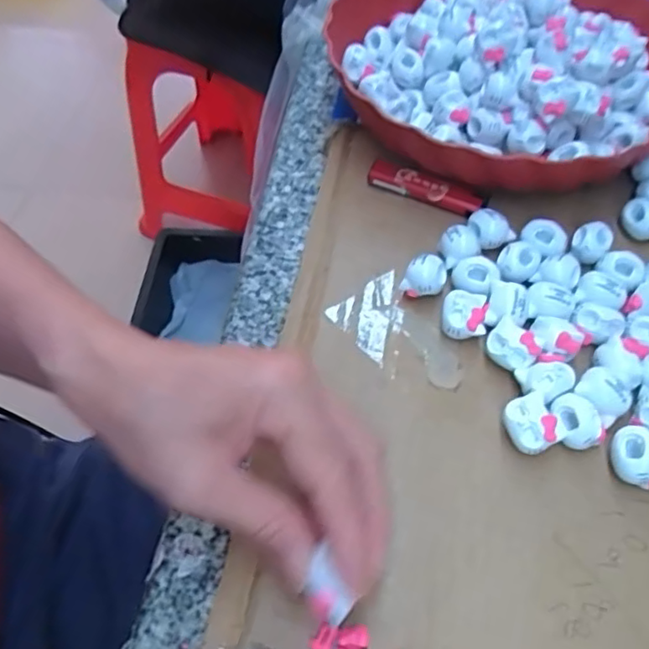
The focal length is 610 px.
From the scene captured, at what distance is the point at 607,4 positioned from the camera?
16.61 inches

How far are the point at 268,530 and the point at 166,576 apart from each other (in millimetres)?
70

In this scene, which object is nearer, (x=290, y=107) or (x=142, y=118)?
(x=290, y=107)

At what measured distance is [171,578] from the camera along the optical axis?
0.848 ft

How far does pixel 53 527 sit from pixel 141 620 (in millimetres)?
159

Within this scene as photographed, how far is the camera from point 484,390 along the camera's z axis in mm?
301

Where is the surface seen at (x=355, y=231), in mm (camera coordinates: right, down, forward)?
(19, -57, 368)

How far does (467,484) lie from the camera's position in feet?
0.887

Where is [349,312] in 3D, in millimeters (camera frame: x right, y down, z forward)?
(14, -7, 329)

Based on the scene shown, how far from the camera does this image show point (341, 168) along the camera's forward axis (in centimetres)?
40.0

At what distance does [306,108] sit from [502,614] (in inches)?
13.80

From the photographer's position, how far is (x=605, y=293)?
12.37 inches

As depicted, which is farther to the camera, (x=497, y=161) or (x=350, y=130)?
(x=350, y=130)

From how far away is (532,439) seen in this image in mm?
270

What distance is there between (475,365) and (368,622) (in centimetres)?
13.3

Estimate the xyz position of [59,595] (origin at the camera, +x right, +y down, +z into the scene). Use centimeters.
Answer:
(-15.7, 16.1, 37.1)

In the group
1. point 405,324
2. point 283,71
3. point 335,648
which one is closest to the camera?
point 335,648

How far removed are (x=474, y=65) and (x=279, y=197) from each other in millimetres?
145

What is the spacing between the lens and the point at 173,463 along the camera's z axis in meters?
0.213

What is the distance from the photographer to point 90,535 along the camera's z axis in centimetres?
38.2

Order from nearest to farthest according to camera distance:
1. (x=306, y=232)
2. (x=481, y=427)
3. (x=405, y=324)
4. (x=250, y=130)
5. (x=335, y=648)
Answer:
(x=335, y=648)
(x=481, y=427)
(x=405, y=324)
(x=306, y=232)
(x=250, y=130)

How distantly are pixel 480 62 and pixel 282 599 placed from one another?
12.43 inches
